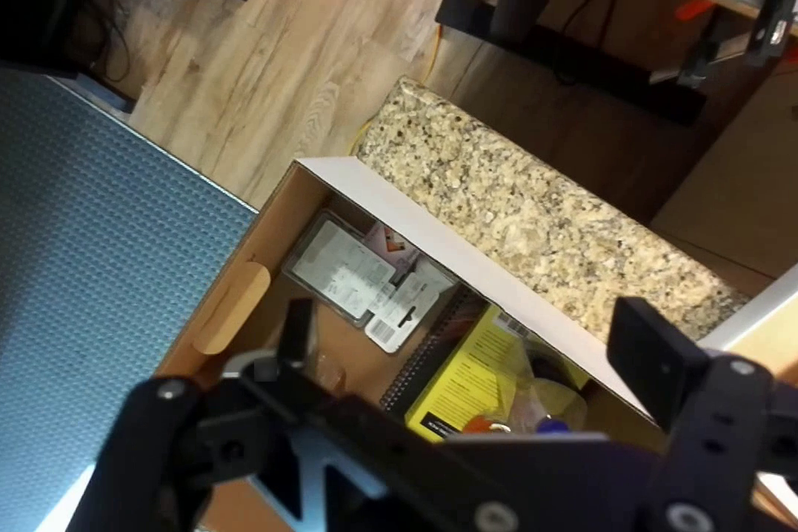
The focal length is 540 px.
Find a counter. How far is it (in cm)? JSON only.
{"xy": [541, 215], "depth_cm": 63.3}
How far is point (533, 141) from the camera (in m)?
1.427
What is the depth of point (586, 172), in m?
1.420
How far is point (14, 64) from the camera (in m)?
1.310
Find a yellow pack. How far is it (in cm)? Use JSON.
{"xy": [462, 370], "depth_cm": 63.8}
